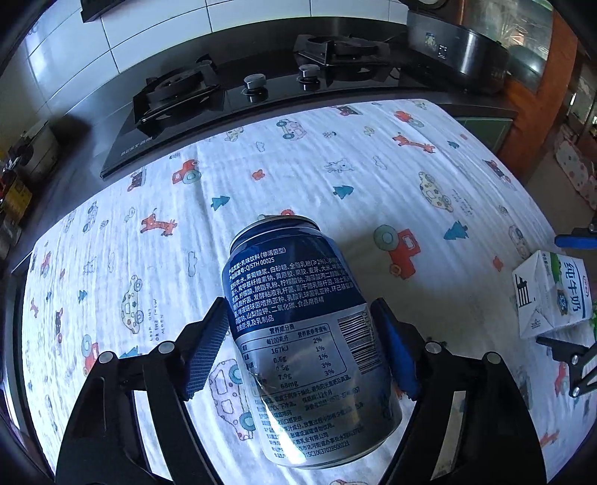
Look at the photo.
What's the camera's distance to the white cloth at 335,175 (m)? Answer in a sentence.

The white cloth at 335,175 lies at roughly 0.201 m from the camera.

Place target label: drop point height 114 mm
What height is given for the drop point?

114 mm

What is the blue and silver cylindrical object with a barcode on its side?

It is a metal drink can.

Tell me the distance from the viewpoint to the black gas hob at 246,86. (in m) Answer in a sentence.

Relative to the camera, the black gas hob at 246,86 sits at a depth of 0.337 m.

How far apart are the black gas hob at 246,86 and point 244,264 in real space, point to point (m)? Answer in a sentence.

Taking depth into account, the black gas hob at 246,86 and point 244,264 are 0.383 m apart.

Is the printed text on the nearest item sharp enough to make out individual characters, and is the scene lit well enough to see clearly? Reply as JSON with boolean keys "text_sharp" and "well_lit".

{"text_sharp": true, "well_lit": true}

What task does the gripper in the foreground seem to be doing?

It seems to be grasping a drink can to pick it up or put it down on the cloth-covered surface.

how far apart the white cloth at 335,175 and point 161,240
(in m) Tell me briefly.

Straight-line distance, the white cloth at 335,175 to point 161,240: 0.168 m.

